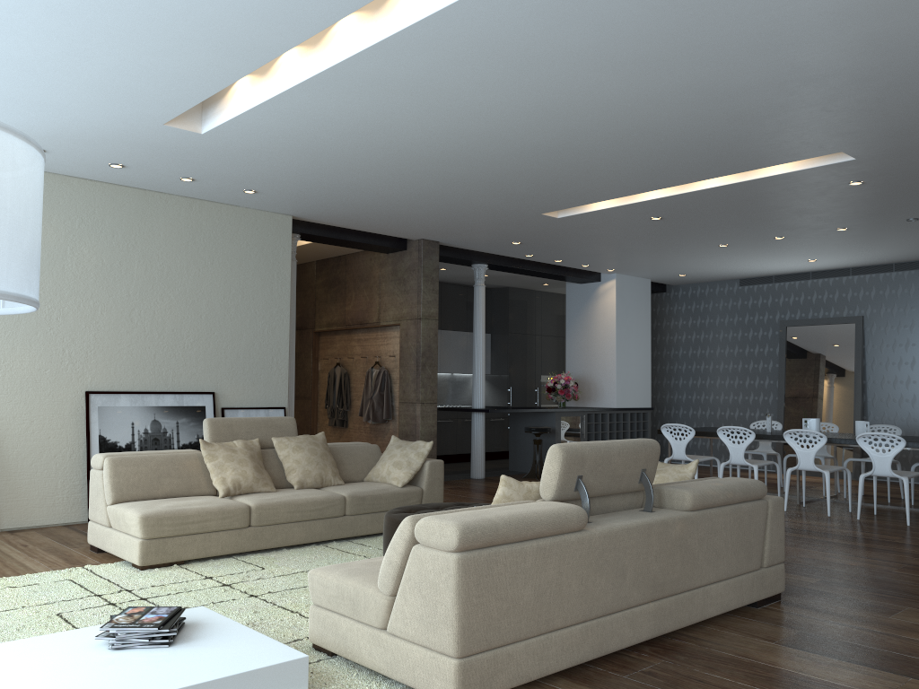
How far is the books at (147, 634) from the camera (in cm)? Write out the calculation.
Edge pixels: (113, 638), (184, 623)
Physical size ≈ 29.0 cm
Size in the image = sqrt((184 - 113)^2 + (638 - 623)^2) = 73 px
Focal length ≈ 800 px
Distance from the camera = focal length * physical size / size in the image = 800 * 29.0 / 73 = 317.8 cm
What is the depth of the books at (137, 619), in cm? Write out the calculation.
Edge pixels: (101, 628), (183, 609)
Physical size ≈ 33.7 cm
Size in the image = sqrt((183 - 101)^2 + (628 - 609)^2) = 84 px
Distance from the camera = focal length * physical size / size in the image = 800 * 33.7 / 84 = 321.0 cm
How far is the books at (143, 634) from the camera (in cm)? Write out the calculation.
Edge pixels: (101, 634), (183, 617)
Physical size ≈ 33.4 cm
Size in the image = sqrt((183 - 101)^2 + (634 - 617)^2) = 84 px
Distance from the camera = focal length * physical size / size in the image = 800 * 33.4 / 84 = 318.1 cm
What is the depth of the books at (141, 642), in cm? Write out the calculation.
Edge pixels: (108, 643), (173, 641)
Physical size ≈ 25.8 cm
Size in the image = sqrt((173 - 108)^2 + (643 - 641)^2) = 65 px
Distance from the camera = focal length * physical size / size in the image = 800 * 25.8 / 65 = 317.5 cm
